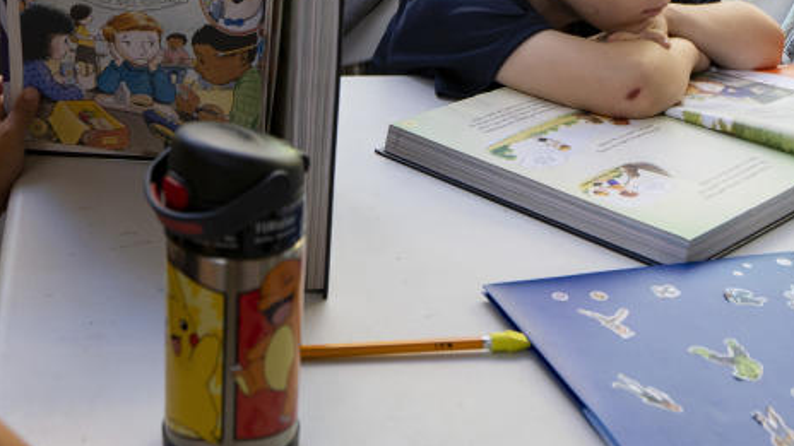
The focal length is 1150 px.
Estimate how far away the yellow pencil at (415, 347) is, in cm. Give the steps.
Opposite edges: (301, 357), (528, 340)
True size parallel to the image plane ≈ 16.7 cm
Size in the image = √((528 - 301)² + (357 - 340)²) = 228 px
Distance from the camera = focal length × true size / size in the image = 1150 × 16.7 / 228 = 84.2 cm
